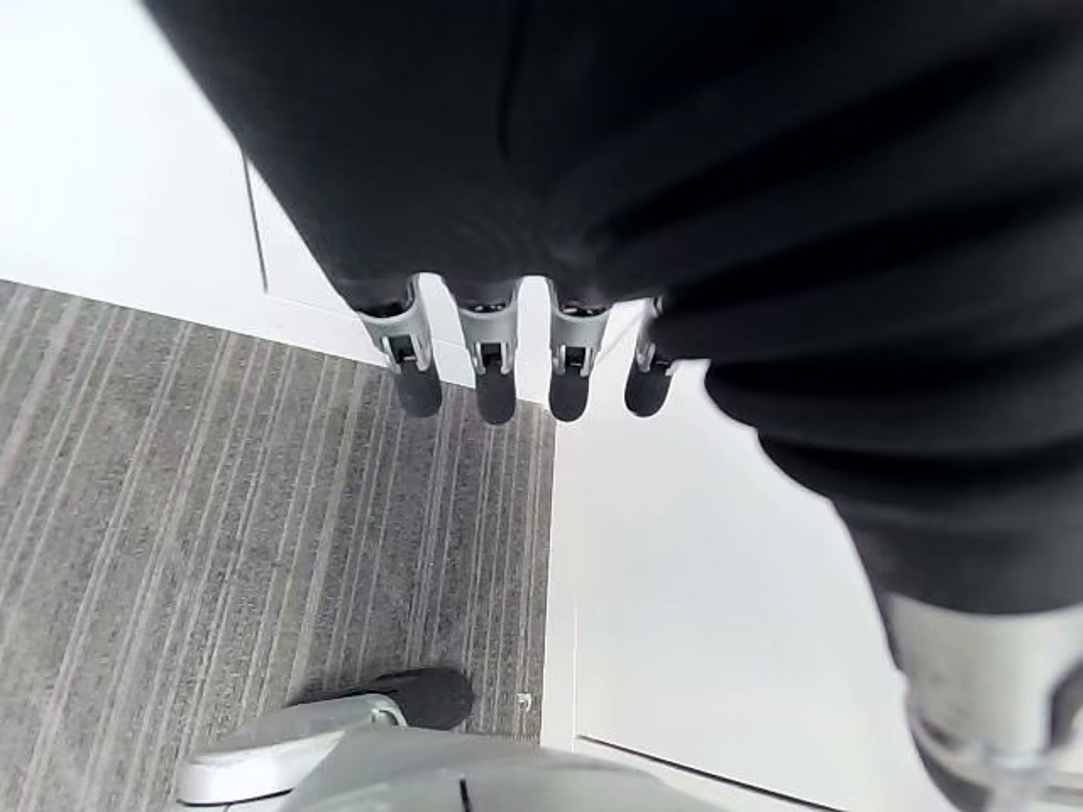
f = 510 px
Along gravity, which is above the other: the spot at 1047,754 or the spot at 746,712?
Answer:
The spot at 1047,754.
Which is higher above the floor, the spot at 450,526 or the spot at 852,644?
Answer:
The spot at 852,644.
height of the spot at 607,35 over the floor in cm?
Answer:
61.8 cm.
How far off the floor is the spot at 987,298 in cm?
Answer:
62.0 cm.
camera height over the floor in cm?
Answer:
64.8 cm.
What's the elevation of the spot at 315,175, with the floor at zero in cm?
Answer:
58.8 cm.
